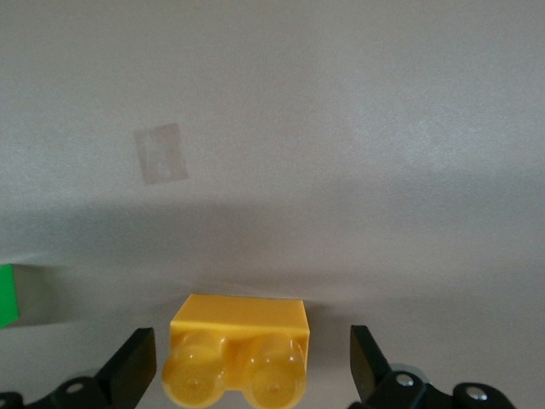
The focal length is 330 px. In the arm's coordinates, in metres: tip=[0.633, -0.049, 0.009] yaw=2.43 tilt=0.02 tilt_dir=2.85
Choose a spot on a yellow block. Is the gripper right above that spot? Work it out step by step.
Yellow block: pixel (244, 344)
Spot straight below the gripper: (254, 333)
Error right in the image ≈ -0.003 m
Error up in the image ≈ 0.003 m
Image right, in the arm's axes = (cos(yaw), sin(yaw)) = (cos(2.43), sin(2.43)) = (-0.757, 0.653)
Image up, in the arm's axes = (-sin(yaw), cos(yaw)) = (-0.653, -0.757)
Move = error right * image right + error up * image up = -0.003 * (-0.757, 0.653) + 0.003 * (-0.653, -0.757) = (0.000, -0.004) m
Goal = tip + move = (0.633, -0.049) + (0.000, -0.004) = (0.633, -0.053) m
Length of the move = sqrt(0.000^2 + (-0.004)^2) = 0.004 m
Lined up (within 0.02 m)? 0.004 < 0.02, so yes
